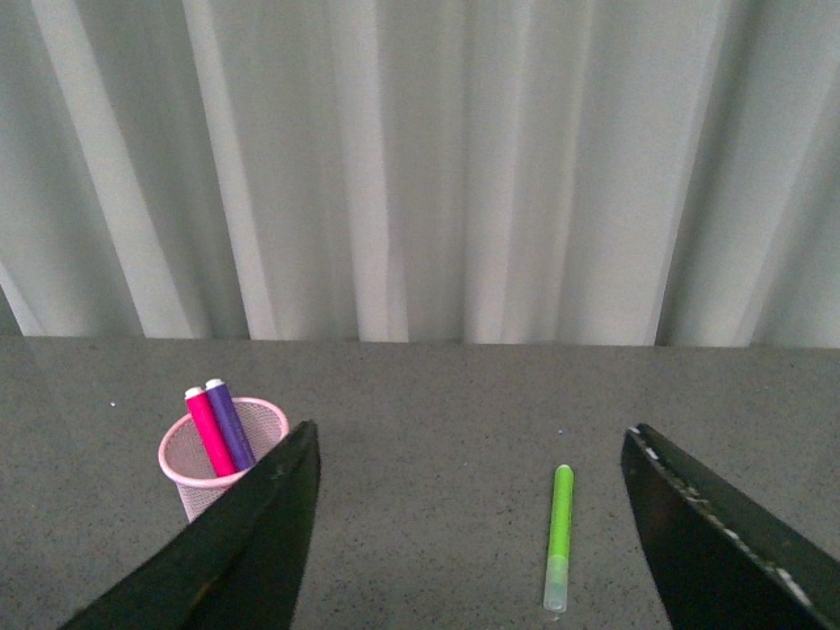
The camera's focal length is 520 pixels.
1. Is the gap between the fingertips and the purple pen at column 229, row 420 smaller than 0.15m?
No.
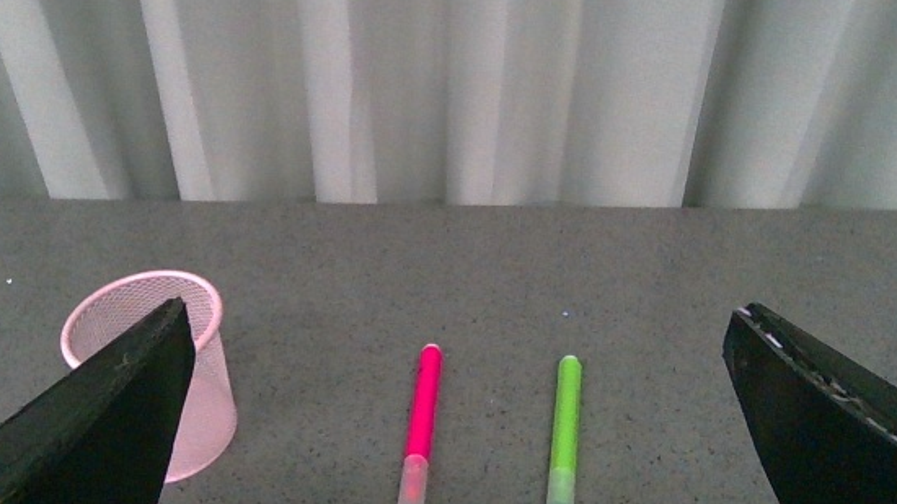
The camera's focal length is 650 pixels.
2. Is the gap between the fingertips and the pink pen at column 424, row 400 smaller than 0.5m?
Yes.
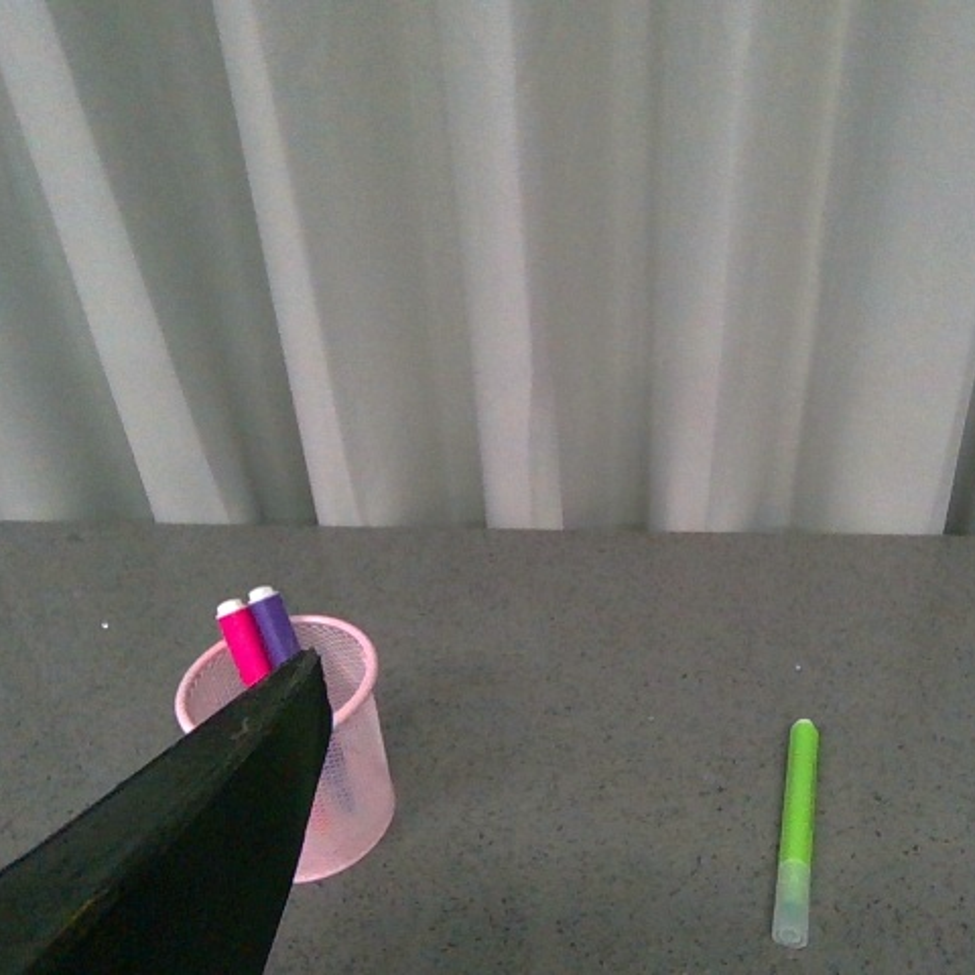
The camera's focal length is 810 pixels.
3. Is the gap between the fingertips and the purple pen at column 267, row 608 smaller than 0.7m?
Yes.
